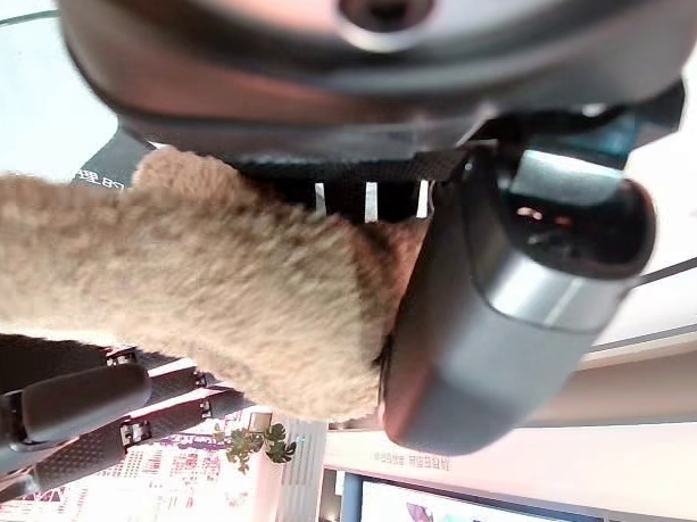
the spot at pixel (x=201, y=359) distance to camera: 8.9 centimetres
range to the spot at pixel (x=424, y=367): 7.4 centimetres
the spot at pixel (x=395, y=403) depth from viewpoint: 8.5 centimetres
